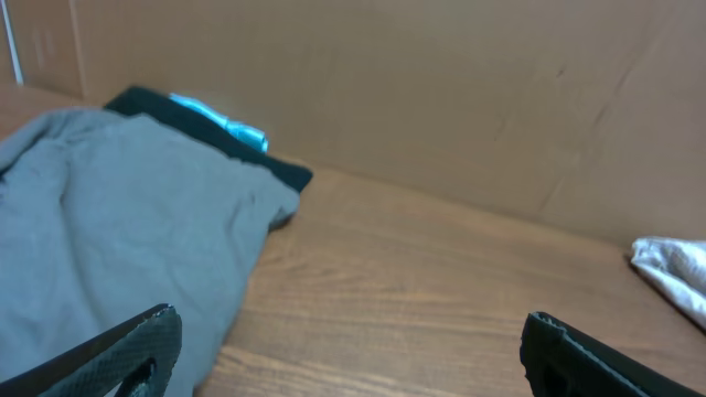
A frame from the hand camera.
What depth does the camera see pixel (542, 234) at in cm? about 62.9 centimetres
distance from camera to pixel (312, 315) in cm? about 34.5 centimetres
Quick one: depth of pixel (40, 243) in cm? about 24.0 centimetres
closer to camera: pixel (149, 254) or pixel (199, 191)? pixel (149, 254)
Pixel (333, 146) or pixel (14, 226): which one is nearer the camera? pixel (14, 226)
